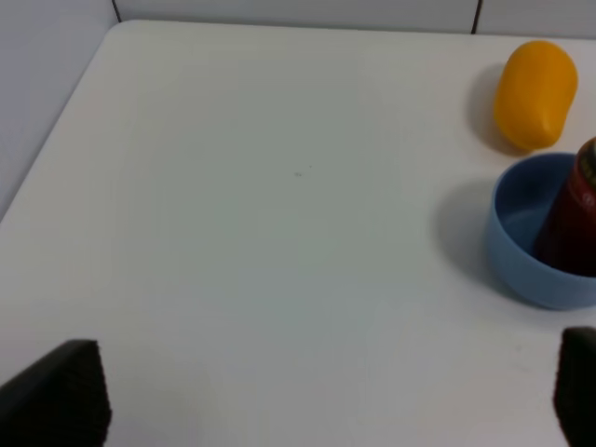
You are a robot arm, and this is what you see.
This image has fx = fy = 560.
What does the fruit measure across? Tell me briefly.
About 62 millimeters.
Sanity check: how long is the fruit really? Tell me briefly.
close to 101 millimeters
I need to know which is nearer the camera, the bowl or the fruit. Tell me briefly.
It's the bowl.
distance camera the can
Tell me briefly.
Estimated at 366 millimeters.
